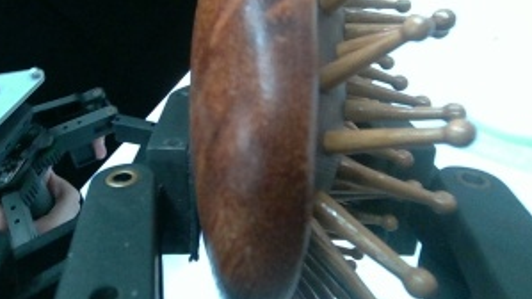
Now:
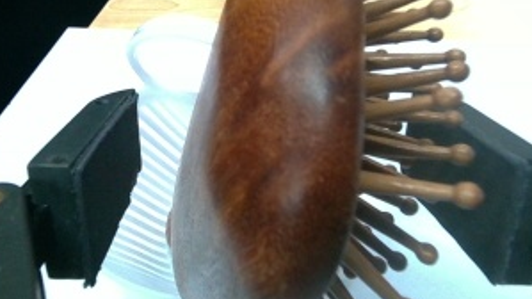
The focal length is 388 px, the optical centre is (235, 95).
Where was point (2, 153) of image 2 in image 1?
hidden
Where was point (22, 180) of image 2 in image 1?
hidden
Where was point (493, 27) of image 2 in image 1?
out of view
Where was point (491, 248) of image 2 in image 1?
on the gripper
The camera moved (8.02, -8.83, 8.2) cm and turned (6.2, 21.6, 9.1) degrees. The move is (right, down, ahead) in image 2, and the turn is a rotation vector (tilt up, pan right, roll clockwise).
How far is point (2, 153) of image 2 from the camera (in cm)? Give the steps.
Match in image 1: hidden, so can't triangulate
Estimated depth ≈ 40.8 cm
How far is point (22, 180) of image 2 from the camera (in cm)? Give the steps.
Match in image 1: hidden, so can't triangulate
Estimated depth ≈ 36.7 cm
